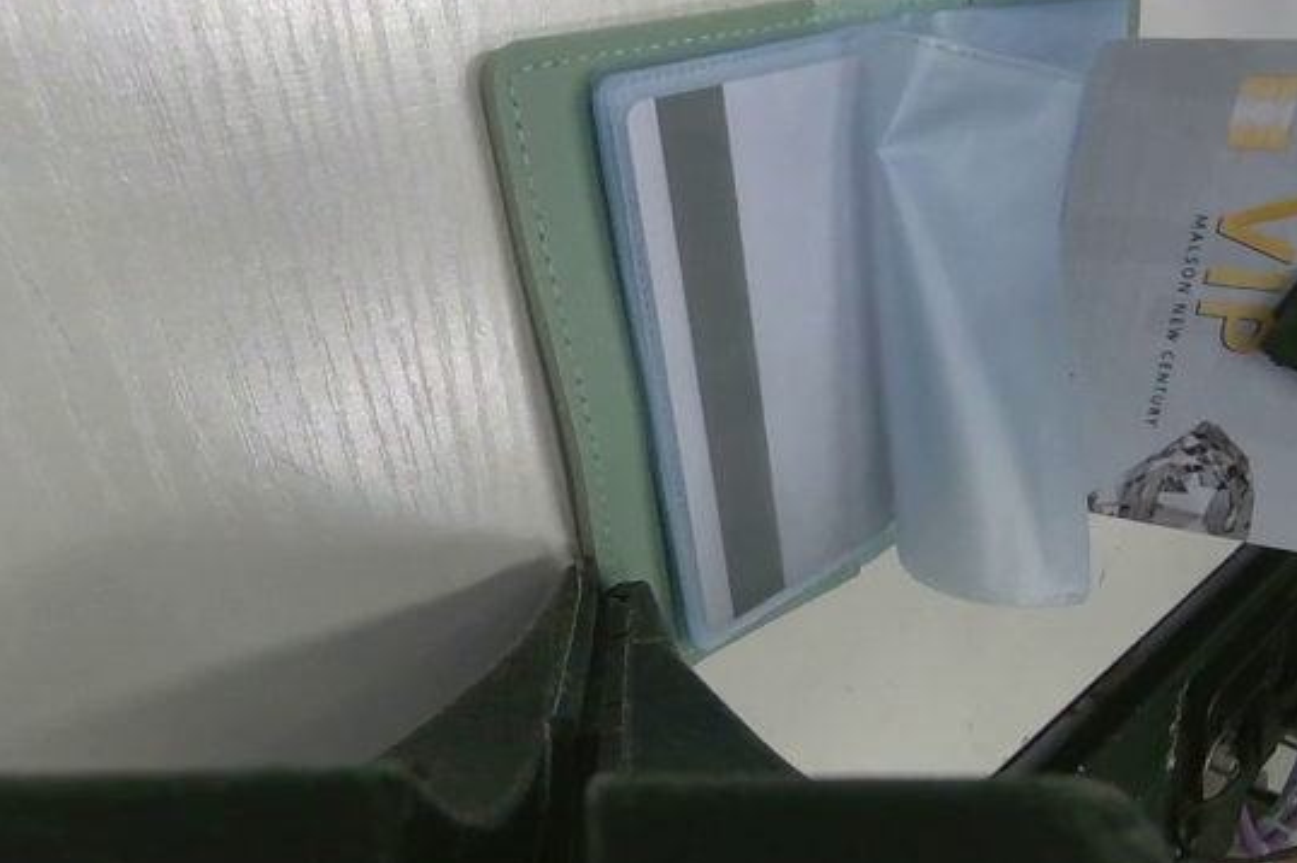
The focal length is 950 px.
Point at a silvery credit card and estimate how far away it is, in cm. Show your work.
Location: (1235, 165)
Edges: (1241, 42), (1241, 538)
Size in pixels = 538 - 42 = 496 px
Real size ≈ 8.6 cm
Depth = focal length · real size / size in pixels = 950 · 8.6 / 496 = 16.5 cm
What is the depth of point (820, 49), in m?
0.146
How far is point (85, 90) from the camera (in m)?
0.096
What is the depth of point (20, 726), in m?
0.105
